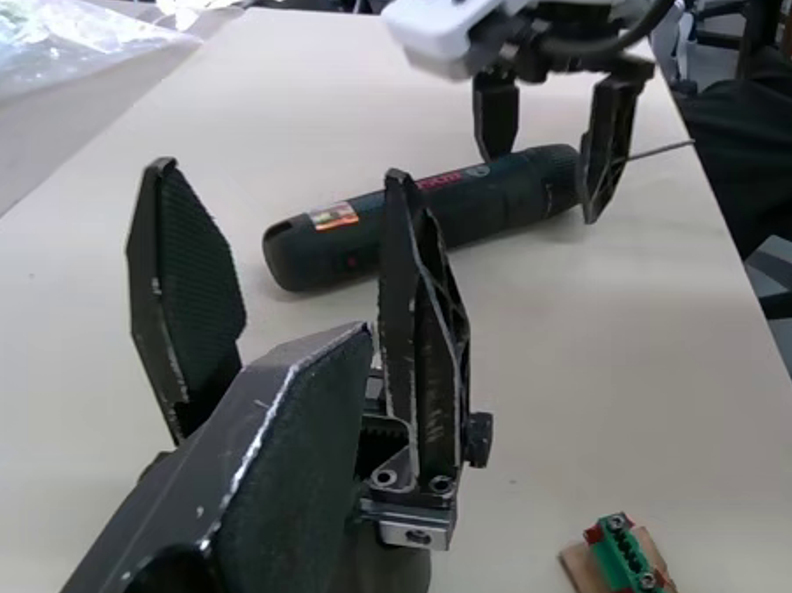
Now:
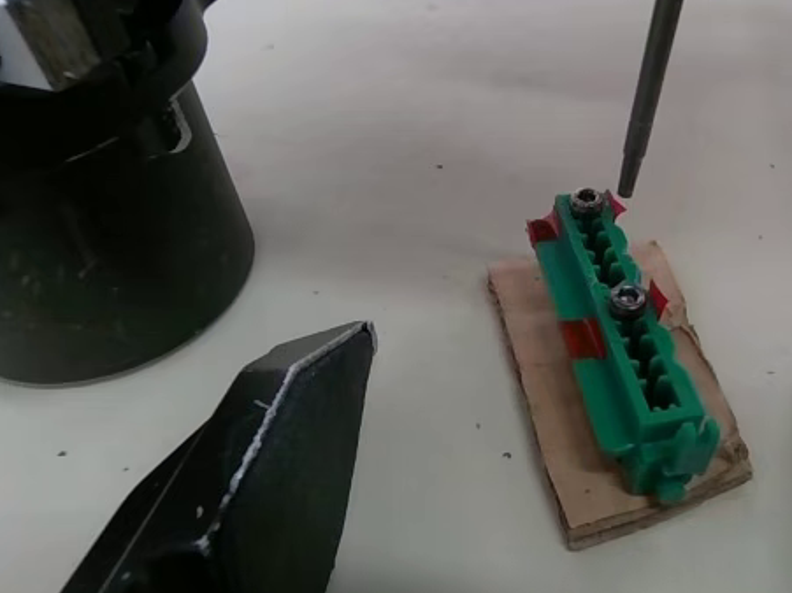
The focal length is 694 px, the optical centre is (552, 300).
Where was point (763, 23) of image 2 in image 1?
[679, 350]
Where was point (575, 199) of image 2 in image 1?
[610, 522]
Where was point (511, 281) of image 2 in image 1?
[575, 560]
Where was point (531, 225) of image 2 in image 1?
[586, 532]
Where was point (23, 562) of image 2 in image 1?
out of view
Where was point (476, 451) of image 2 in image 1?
out of view
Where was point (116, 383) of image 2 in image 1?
out of view
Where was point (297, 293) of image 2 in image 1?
[462, 580]
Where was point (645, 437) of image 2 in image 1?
out of view
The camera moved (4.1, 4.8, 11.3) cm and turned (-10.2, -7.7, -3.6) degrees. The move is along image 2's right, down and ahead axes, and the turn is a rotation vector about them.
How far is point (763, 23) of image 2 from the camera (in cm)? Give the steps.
Same point in image 1: (679, 350)
Lens distortion: small
With the camera's turn undone = (679, 350) rotated by (10.2, 7.7, 3.6) degrees = (779, 237)
Disparity in y = 237 - 23 = 214 px
Pixels from centre = 237 - 300 = -63 px
Depth = (focal length * move down - pixels from centre * move ahead) / disparity = (694 * 4.8 - (-63) * 11.3) / 214 = (3331.2 - (-711.9)) / 214 = 4043.1 / 214 = 18.9 cm
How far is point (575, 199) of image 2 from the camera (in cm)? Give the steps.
Same point in image 1: (610, 522)
Lens distortion: small
With the camera's turn undone = (610, 522) rotated by (10.2, 7.7, 3.6) degrees = (691, 401)
Disparity in y = 401 - 199 = 202 px
Pixels from centre = 401 - 300 = 101 px
Depth = (focal length * move down - pixels from centre * move ahead) / disparity = (694 * 4.8 - 101 * 11.3) / 202 = (3331.2 - 1141.3) / 202 = 2189.9 / 202 = 10.8 cm
